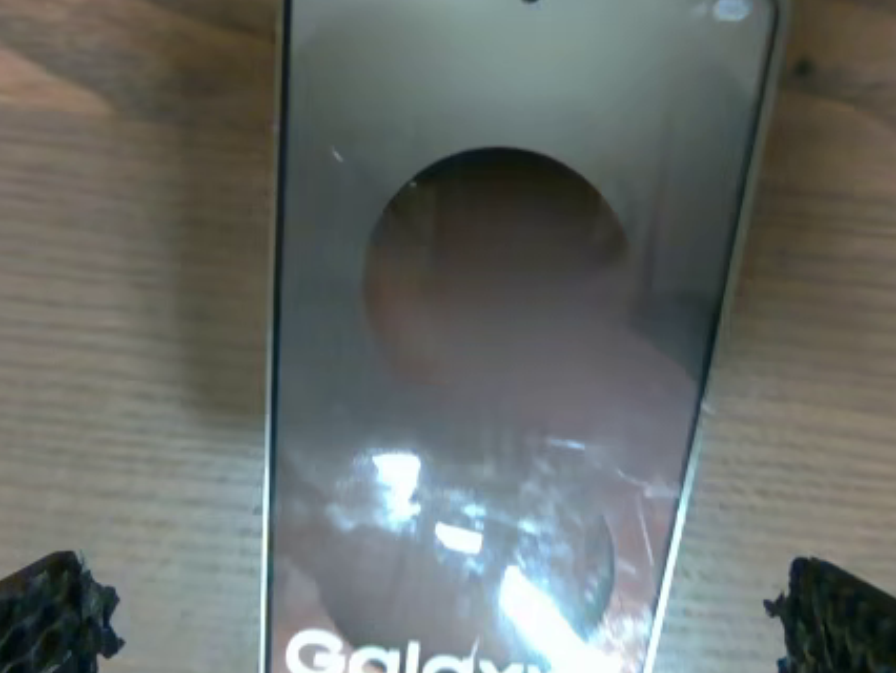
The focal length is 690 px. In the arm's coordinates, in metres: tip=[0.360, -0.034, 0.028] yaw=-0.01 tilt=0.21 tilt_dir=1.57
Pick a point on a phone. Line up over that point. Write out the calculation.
Phone: at (493, 356)
Going straight down, the gripper lands at: (450, 497)
Gap right in the picture ~ 0.008 m
Gap up in the picture ~ 0.027 m
Picture right, in the arm's axes = (cos(yaw), sin(yaw)) = (cos(-0.01), sin(-0.01)) = (1.000, -0.010)
Picture up, in the arm's axes = (-sin(yaw), cos(yaw)) = (0.010, 1.000)
Move = gap right * picture right + gap up * picture up = 0.008 * (1.000, -0.010) + 0.027 * (0.010, 1.000) = (0.008, 0.027) m
Goal = tip + move = (0.360, -0.034) + (0.008, 0.027) = (0.368, -0.007) m
Length of the move = sqrt(0.008**2 + 0.027**2) = 0.028 m
Lined up already (within 0.02 m)? 0.028 >= 0.02, so no
